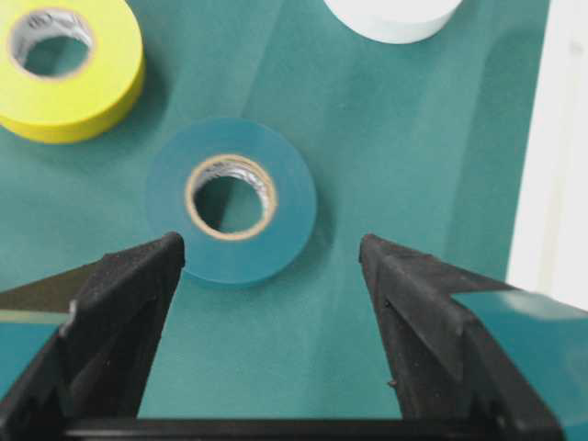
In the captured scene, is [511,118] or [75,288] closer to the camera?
[75,288]

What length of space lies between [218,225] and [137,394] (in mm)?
142

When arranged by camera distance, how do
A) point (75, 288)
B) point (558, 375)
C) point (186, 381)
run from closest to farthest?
1. point (558, 375)
2. point (75, 288)
3. point (186, 381)

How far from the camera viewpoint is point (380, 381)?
9.93 inches

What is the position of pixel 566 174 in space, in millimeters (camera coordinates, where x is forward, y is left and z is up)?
(294, -136, 27)

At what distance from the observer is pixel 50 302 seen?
0.318 ft

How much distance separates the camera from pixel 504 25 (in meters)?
0.32

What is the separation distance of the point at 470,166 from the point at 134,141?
0.16m

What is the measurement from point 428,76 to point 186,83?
0.12m

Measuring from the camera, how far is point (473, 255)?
10.84 inches

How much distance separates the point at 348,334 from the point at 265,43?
0.14 metres

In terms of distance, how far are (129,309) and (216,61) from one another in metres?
0.19

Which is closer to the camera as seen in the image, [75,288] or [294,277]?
[75,288]

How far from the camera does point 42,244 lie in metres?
0.25

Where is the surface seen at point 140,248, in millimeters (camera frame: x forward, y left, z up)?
(135, 34, -4)

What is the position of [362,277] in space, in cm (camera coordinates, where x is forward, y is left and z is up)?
(26.4, -3.2, -2.1)

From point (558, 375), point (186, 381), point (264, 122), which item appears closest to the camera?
point (558, 375)

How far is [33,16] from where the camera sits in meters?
0.25

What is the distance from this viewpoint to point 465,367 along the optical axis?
0.09 meters

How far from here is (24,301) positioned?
9.7 cm

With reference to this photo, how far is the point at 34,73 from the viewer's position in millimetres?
263

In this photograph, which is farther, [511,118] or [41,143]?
[511,118]

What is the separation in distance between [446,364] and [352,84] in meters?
0.21
